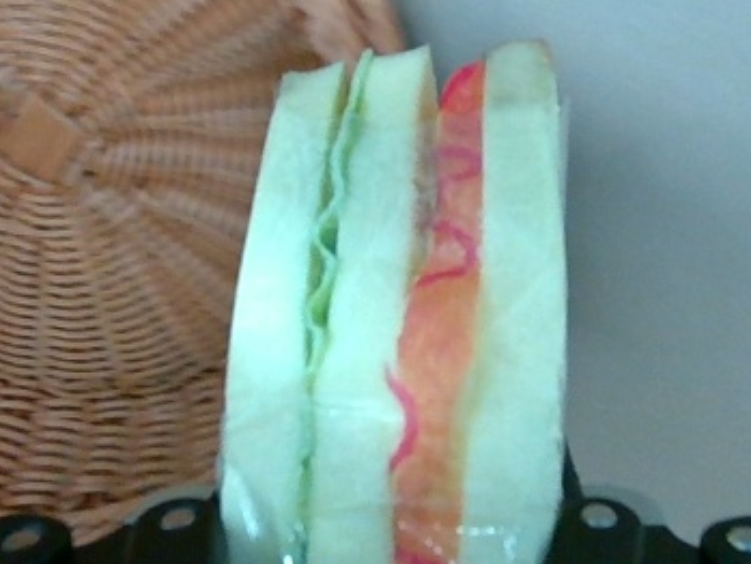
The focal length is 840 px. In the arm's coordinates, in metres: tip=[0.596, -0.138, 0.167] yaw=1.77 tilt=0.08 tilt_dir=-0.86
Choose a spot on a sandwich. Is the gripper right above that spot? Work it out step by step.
Sandwich: at (392, 470)
Spot straight below the gripper: (419, 442)
Offset right in the picture: about 0.004 m
Offset up in the picture: about 0.026 m (as if seen from straight overhead; perspective puts the point's pixel below the landing spot)
Picture right, in the arm's axes = (cos(yaw), sin(yaw)) = (cos(1.77), sin(1.77)) = (-0.198, 0.980)
Picture up, in the arm's axes = (-sin(yaw), cos(yaw)) = (-0.980, -0.198)
Move = offset right * picture right + offset up * picture up = 0.004 * (-0.198, 0.980) + 0.026 * (-0.980, -0.198) = (-0.026, -0.001) m
New position = tip + move = (0.596, -0.138) + (-0.026, -0.001) = (0.570, -0.139) m
Distance to move = sqrt((-0.026)^2 + (-0.001)^2) = 0.026 m
Lined up (within 0.02 m)? 0.026 >= 0.02, so no
